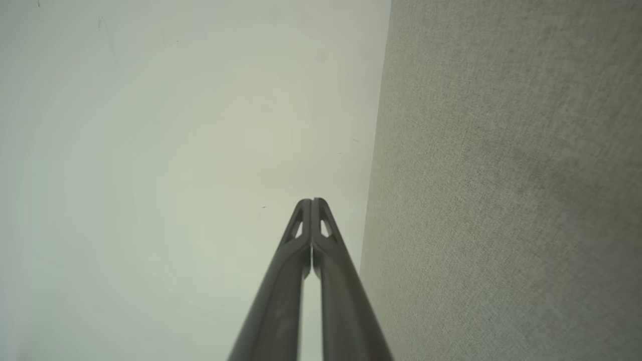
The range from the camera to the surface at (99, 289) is 591mm.
